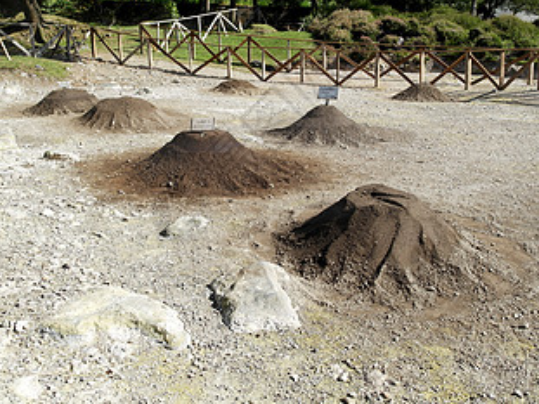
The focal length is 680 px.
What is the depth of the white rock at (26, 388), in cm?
403.9
